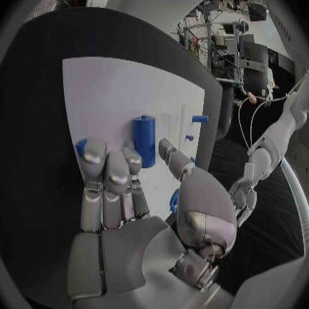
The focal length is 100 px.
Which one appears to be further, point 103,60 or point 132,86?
point 132,86

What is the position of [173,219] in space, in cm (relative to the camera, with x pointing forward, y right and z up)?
(45.5, 10.2, -27.3)

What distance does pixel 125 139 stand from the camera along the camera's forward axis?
0.470 feet

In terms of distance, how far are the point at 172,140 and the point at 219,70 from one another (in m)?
1.38

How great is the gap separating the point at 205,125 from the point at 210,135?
0.533 ft

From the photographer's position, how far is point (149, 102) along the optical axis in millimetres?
154

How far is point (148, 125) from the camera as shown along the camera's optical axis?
12.7cm

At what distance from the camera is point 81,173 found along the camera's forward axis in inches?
4.19

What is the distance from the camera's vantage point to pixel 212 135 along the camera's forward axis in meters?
0.55

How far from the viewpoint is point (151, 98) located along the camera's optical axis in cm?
15.4

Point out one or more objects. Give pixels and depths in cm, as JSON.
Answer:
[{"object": "peg", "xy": [144, 139], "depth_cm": 13.2}, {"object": "board", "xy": [118, 89], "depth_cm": 11.4}]

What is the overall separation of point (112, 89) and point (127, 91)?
0.077ft

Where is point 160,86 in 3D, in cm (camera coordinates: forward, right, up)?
(15.9, 1.0, 9.7)

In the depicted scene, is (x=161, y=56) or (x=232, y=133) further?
(x=232, y=133)

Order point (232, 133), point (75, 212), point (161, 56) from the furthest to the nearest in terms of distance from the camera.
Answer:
point (232, 133) → point (161, 56) → point (75, 212)

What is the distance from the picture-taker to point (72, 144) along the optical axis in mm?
92

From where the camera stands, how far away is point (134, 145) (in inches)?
5.61
